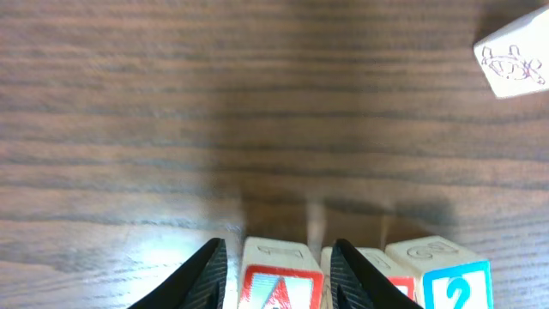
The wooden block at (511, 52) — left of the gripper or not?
No
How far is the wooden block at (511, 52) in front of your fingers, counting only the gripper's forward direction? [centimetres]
Roughly 6.1 cm
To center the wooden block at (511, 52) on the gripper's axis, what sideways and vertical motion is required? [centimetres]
10.6 cm right / 5.9 cm up
